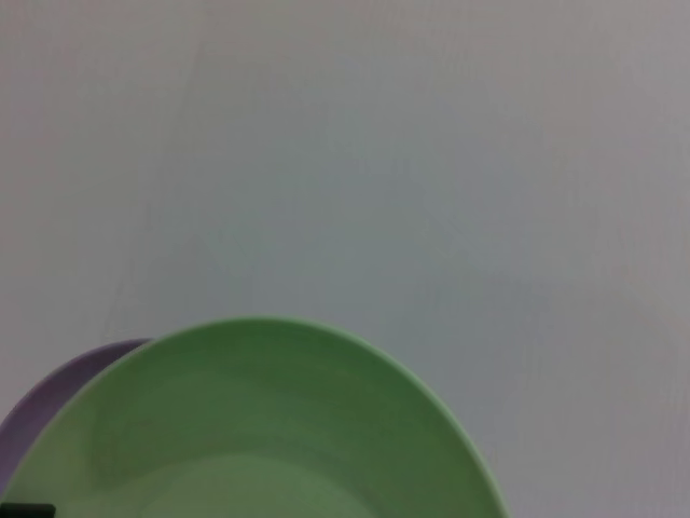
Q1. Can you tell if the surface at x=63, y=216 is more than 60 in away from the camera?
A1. no

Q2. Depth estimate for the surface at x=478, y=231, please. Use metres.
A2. The depth is 0.569 m.

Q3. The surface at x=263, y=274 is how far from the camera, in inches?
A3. It's roughly 23.4 in from the lens.

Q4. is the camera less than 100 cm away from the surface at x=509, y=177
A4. yes

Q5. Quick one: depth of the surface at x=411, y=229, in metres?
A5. About 0.580 m.

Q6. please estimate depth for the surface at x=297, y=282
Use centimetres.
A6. Around 58.9 cm.

